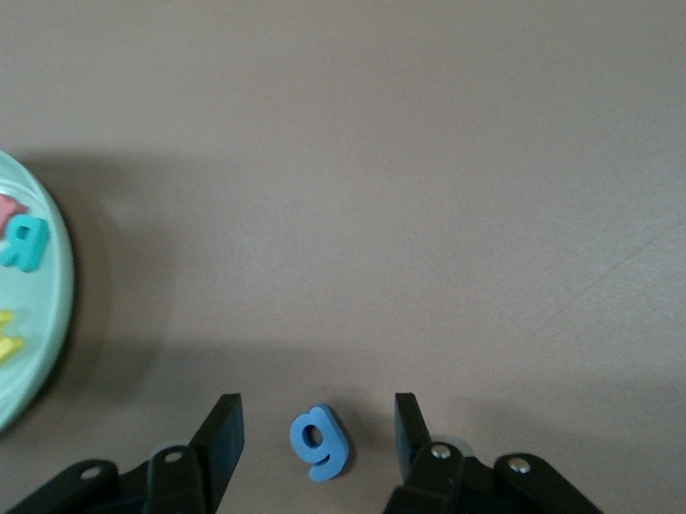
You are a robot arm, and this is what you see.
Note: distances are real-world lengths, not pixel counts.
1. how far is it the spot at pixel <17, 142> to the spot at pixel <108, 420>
About 20.3 centimeters.
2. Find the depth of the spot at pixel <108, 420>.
About 24.0 centimeters.
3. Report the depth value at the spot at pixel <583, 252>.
About 19.6 centimeters.
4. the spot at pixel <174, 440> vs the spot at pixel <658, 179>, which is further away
The spot at pixel <174, 440>.
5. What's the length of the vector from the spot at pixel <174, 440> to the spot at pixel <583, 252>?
About 23.6 centimeters.
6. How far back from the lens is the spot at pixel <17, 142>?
About 28.7 centimeters.
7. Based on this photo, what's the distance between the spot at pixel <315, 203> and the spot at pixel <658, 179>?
About 16.9 centimeters.
